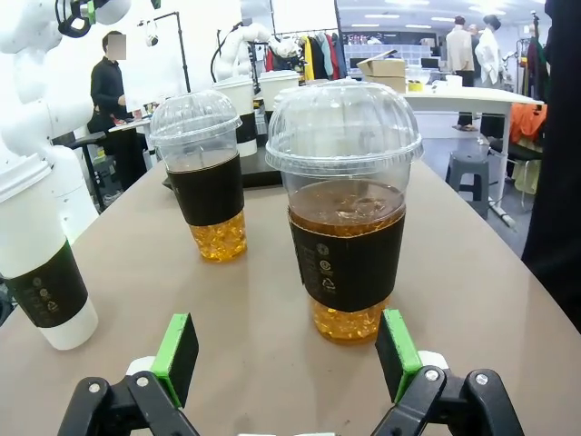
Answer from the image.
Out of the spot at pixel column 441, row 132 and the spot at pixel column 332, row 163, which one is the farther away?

spot at pixel column 441, row 132

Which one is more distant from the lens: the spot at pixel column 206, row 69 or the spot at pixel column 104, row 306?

spot at pixel column 206, row 69

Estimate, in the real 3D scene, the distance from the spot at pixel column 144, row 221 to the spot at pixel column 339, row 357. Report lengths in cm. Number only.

37.9

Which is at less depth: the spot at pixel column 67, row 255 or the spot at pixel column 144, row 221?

spot at pixel column 67, row 255

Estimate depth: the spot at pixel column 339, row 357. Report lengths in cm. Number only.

22.5

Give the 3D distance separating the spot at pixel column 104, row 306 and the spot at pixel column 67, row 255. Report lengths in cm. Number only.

8.6

